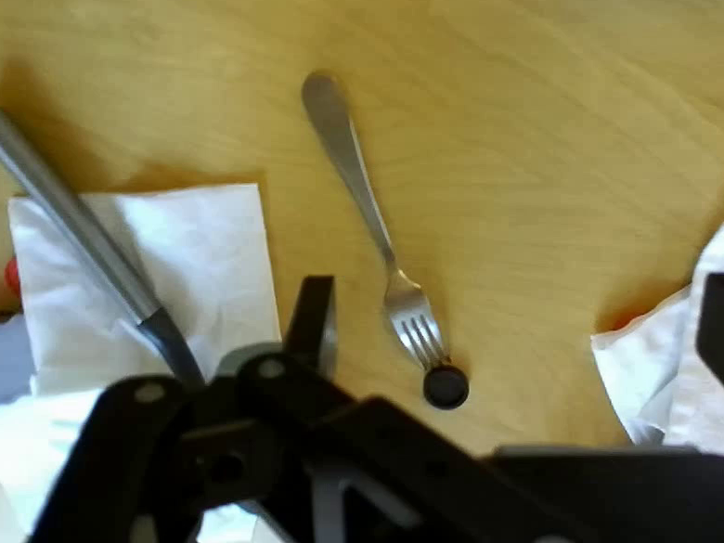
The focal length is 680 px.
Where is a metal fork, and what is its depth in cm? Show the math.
Pixel: (408, 307)
Edge pixels: (310, 74), (431, 368)
Size in pixels = √((431 - 310)² + (368 - 74)²) = 318 px
Real size ≈ 20.8 cm
Depth = focal length · real size / size in pixels = 680 · 20.8 / 318 = 44.5 cm
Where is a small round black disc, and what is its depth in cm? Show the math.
Pixel: (446, 381)
Edge pixels: (423, 386), (469, 386)
Size in pixels = 469 - 423 = 46 px
Real size ≈ 3.1 cm
Depth = focal length · real size / size in pixels = 680 · 3.1 / 46 = 45.8 cm
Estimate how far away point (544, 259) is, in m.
0.44
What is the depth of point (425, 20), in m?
0.39
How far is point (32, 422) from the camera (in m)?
0.47
